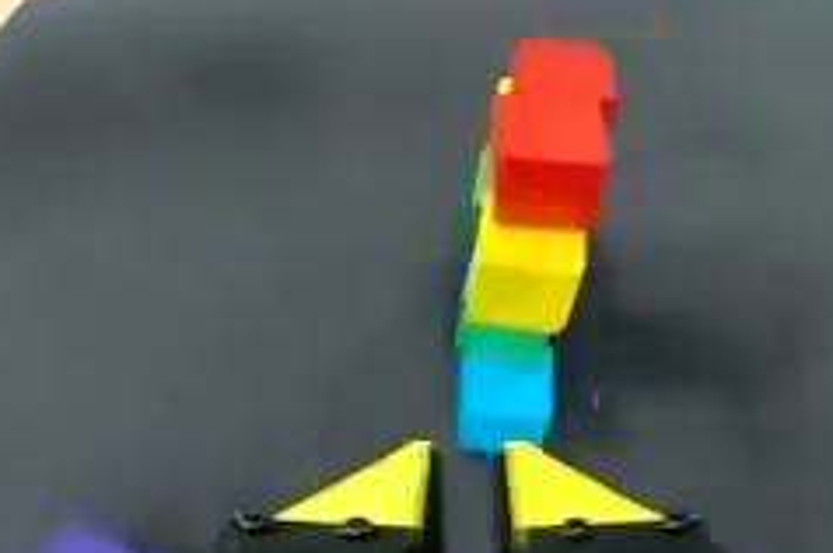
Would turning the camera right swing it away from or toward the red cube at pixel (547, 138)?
toward

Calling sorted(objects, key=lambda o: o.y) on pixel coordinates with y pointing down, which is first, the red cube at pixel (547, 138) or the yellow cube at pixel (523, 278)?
the red cube

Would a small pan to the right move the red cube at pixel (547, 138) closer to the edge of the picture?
no

